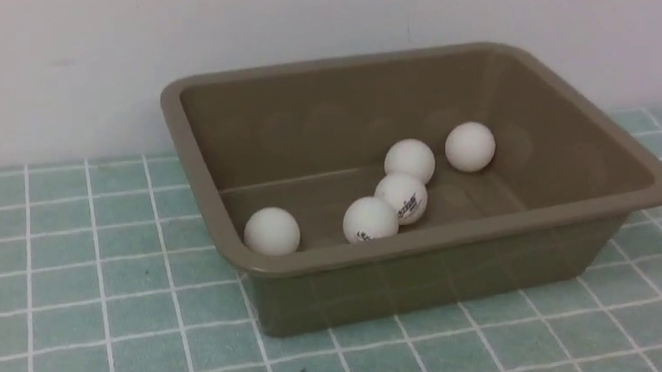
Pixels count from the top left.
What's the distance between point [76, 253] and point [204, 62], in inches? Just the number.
7.3

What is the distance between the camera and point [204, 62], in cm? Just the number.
62.8

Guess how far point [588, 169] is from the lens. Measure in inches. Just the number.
22.8

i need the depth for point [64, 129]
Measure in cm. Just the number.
62.6

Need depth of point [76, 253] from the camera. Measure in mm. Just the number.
547

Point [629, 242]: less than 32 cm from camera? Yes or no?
no

